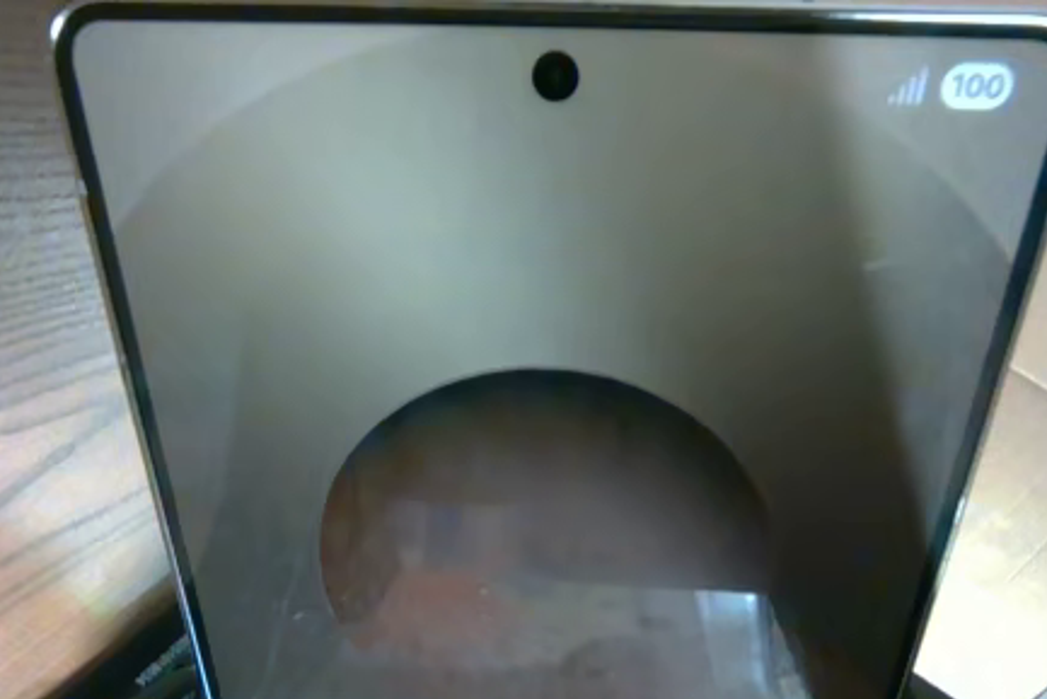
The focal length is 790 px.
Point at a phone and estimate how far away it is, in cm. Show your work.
Pixel: (569, 267)
Edge pixels: (141, 435), (978, 439)
Size in the image = √((978 - 141)² + (439 - 435)²) = 837 px
True size ≈ 7.8 cm
Depth = focal length · true size / size in the image = 790 · 7.8 / 837 = 7.4 cm
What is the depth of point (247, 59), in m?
0.061
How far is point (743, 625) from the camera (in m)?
0.082
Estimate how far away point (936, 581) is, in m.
0.079
